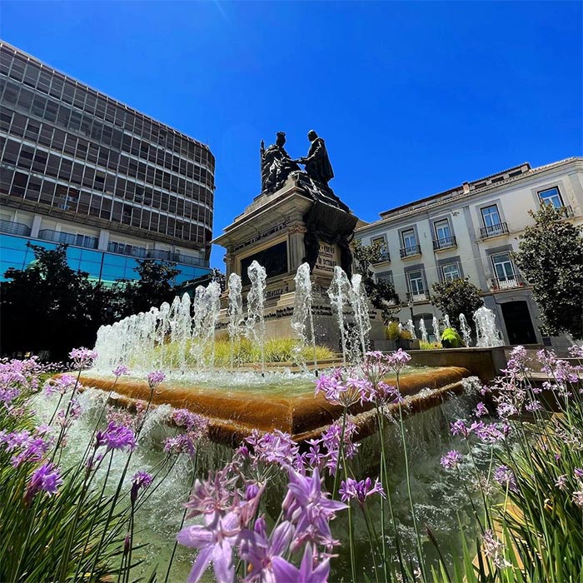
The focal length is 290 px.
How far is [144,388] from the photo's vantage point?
330 centimetres

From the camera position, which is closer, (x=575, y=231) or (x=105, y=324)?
(x=575, y=231)

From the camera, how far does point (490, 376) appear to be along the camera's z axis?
491cm

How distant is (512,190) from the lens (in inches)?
840

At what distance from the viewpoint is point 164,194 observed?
134 feet

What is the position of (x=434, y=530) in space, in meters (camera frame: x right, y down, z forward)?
(0.91, 1.52, 1.88)

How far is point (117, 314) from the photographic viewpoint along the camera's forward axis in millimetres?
22328

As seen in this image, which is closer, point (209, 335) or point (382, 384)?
point (382, 384)

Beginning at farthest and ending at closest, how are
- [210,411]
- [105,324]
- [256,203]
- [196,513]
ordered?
[105,324] → [256,203] → [210,411] → [196,513]

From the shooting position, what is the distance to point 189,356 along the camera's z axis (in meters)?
8.04

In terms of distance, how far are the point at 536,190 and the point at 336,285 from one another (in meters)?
20.7

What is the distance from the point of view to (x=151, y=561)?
5.44ft

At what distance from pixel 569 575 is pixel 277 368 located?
4.54 metres

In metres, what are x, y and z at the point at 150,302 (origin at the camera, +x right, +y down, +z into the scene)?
(-11.32, 0.90, 23.59)

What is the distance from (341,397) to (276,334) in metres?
6.56

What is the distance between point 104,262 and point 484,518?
1450 inches

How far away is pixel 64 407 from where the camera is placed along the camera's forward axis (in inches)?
91.0

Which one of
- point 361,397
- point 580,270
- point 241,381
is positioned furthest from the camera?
point 580,270

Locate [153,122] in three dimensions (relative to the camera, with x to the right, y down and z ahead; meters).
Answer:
(-20.06, -24.66, 42.81)

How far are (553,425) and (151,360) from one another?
332 inches

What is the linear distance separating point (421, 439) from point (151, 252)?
40.2 m

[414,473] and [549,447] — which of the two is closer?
[549,447]

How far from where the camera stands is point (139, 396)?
3.28 meters
